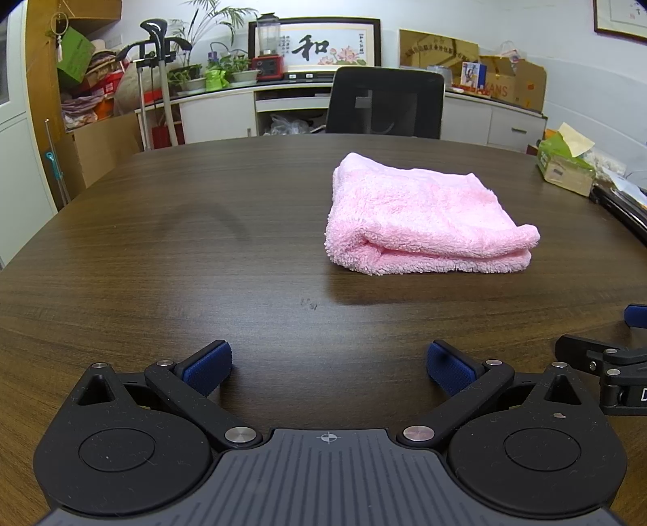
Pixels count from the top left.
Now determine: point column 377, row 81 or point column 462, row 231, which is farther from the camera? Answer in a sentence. Point column 377, row 81 is further away.
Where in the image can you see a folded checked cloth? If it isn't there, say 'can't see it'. can't see it
